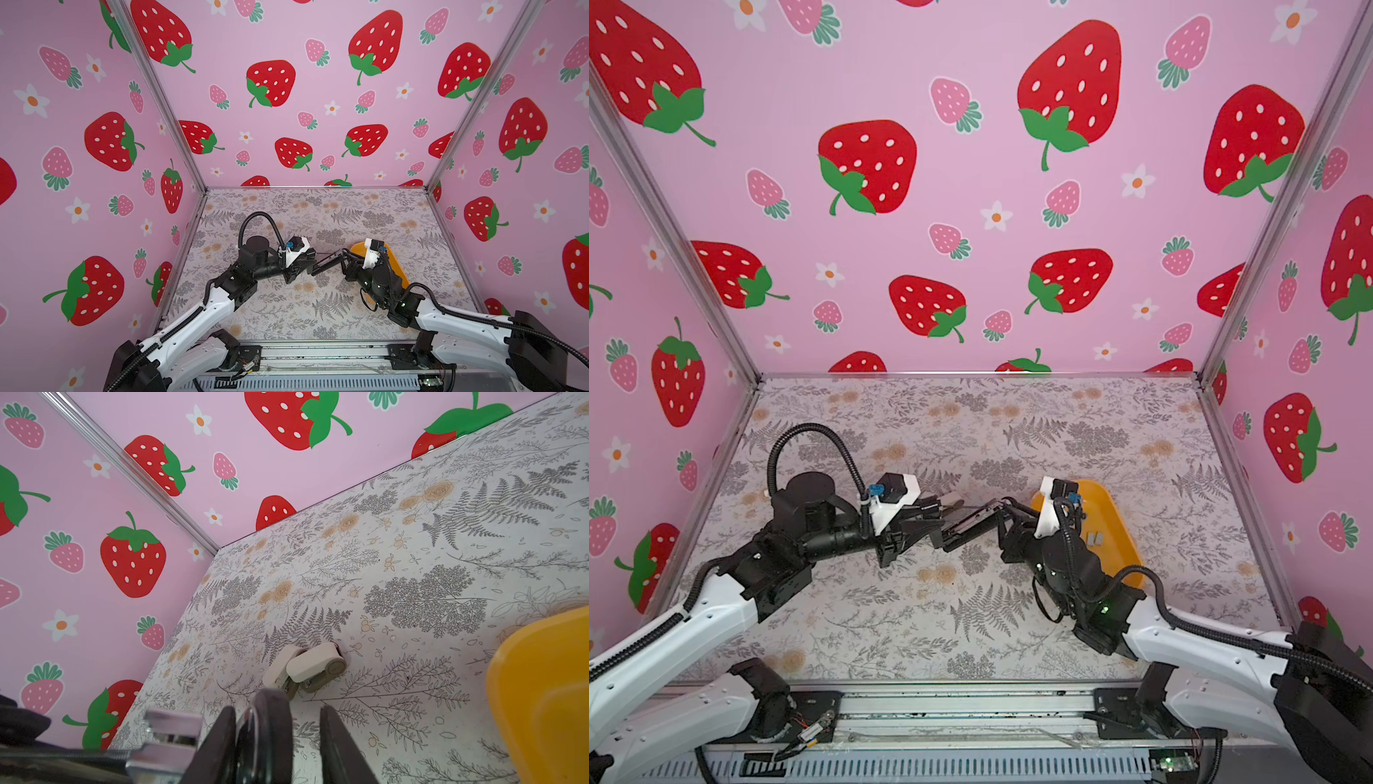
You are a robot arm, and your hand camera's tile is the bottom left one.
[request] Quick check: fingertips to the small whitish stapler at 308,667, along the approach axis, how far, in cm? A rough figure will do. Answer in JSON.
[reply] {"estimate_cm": 16}
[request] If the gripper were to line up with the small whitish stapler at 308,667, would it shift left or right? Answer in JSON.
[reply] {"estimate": "right"}
